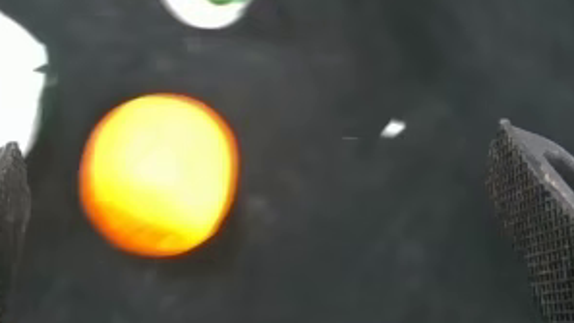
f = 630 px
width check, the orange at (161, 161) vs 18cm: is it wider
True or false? False
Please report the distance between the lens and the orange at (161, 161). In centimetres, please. Approximately 27.5cm.
